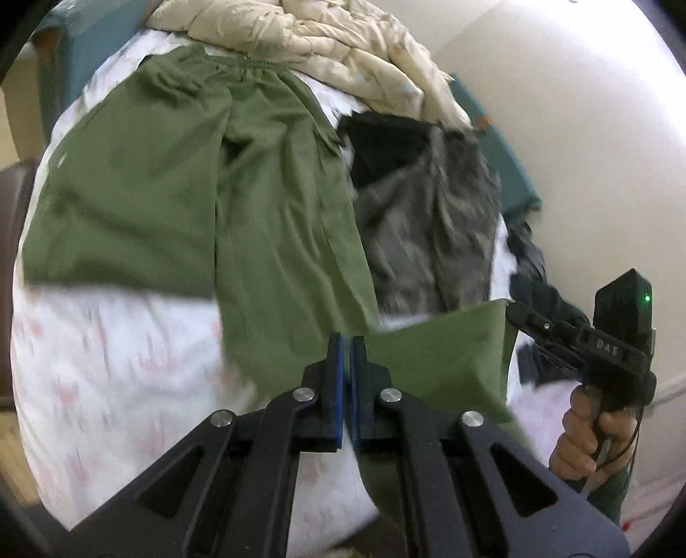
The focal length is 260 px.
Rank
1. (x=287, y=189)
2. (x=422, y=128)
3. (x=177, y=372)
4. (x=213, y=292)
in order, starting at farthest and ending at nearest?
(x=422, y=128), (x=287, y=189), (x=213, y=292), (x=177, y=372)

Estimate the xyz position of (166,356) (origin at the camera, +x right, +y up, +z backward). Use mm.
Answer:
(-191, -85, -231)

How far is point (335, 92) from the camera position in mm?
615

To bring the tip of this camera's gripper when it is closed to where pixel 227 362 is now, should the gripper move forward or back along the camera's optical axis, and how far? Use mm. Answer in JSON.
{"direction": "forward", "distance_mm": 140}

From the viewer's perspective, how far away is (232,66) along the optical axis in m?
0.415

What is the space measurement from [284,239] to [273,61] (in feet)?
1.750

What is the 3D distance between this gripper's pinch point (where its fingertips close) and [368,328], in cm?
24.4

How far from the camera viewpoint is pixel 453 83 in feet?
3.437

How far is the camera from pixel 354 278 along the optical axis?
1.248 ft

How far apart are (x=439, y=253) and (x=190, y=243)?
1.316 ft

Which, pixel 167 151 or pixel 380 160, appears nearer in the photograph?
pixel 167 151

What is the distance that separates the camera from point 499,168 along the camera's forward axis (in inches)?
37.24

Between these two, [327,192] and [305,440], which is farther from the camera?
[327,192]

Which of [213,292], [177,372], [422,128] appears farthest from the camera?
[422,128]

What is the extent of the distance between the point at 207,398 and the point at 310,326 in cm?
16.3

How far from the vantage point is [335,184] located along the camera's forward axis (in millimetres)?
432

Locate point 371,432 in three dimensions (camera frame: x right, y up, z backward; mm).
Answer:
(8, -43, -64)

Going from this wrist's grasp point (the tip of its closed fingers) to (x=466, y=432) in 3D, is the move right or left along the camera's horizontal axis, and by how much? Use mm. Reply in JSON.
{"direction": "right", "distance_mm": 33}

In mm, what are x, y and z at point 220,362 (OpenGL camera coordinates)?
(-139, -97, -266)

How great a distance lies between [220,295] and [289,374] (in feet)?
0.417

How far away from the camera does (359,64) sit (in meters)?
0.583

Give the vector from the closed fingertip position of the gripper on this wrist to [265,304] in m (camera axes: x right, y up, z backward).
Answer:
(-0.095, 0.002, -0.185)

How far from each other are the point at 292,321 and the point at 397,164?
34.0 cm

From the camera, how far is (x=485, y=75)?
93.9 cm

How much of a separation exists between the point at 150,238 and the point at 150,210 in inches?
1.48

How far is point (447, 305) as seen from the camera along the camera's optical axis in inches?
18.49

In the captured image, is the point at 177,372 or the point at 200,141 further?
the point at 200,141
